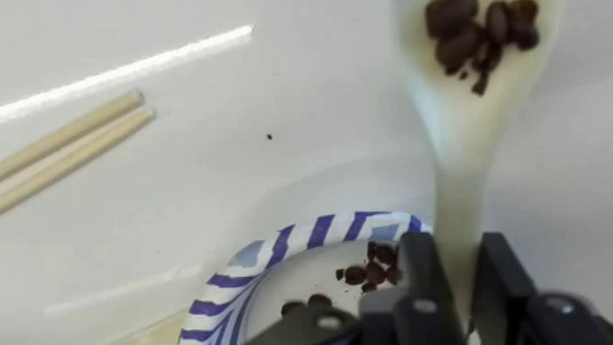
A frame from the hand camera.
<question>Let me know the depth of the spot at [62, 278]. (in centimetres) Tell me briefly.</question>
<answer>Roughly 29.0 cm from the viewpoint.</answer>
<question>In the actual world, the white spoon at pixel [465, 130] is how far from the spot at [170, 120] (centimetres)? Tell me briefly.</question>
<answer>Estimated: 13.8 cm.</answer>
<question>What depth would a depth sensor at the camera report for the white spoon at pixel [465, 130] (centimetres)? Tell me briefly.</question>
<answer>Roughly 15.7 cm from the viewpoint.</answer>
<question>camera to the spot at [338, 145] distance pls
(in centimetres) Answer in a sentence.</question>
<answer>Its depth is about 26.5 cm.</answer>
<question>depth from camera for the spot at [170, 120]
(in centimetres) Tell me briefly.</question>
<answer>26.2 cm from the camera.</answer>
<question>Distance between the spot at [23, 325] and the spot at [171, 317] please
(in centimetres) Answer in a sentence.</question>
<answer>My estimate is 6.6 cm.</answer>
